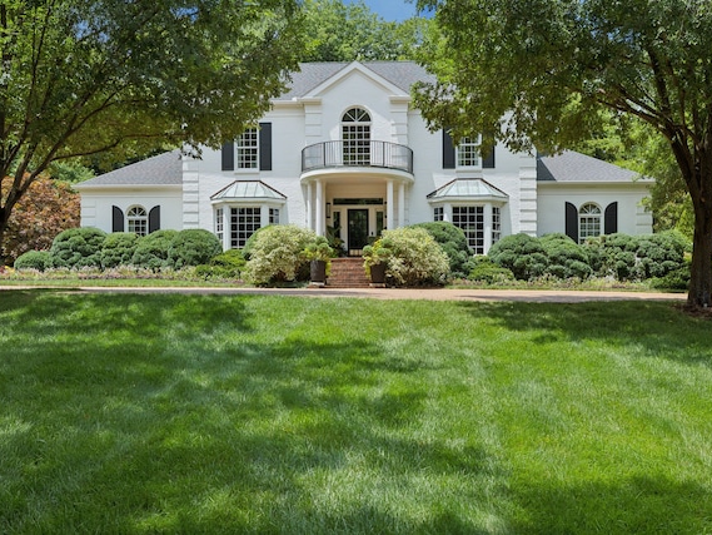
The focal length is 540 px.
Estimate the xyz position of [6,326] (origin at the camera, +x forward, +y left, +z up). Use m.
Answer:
(7.23, 4.74, -0.80)

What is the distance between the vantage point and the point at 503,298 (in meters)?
11.4

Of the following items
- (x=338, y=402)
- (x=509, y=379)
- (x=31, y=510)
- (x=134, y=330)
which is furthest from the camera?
(x=134, y=330)

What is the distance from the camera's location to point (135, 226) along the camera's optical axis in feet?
71.7

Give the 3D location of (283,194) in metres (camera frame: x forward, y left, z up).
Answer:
(20.93, 2.83, 2.82)

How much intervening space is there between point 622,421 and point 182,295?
728 cm

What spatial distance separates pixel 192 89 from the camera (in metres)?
9.22

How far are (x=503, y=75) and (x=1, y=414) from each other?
7543mm

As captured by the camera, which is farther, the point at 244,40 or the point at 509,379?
the point at 244,40

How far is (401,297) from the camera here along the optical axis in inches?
426

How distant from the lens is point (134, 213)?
2182cm

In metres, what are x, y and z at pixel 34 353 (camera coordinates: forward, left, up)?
(5.82, 3.51, -0.94)

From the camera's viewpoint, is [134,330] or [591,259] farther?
[591,259]

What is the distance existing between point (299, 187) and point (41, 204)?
1175cm

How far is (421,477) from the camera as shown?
3.19 m

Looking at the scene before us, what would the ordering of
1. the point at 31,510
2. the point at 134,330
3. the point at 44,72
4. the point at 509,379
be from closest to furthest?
the point at 31,510 < the point at 509,379 < the point at 134,330 < the point at 44,72

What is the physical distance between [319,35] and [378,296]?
2448 cm

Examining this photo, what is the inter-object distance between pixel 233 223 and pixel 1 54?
11713 mm

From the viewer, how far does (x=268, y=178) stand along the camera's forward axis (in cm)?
2103

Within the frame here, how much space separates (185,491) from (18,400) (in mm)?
2432

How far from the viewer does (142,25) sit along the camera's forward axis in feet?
27.7

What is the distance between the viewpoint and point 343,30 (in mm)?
34897

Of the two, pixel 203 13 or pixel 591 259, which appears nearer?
pixel 203 13
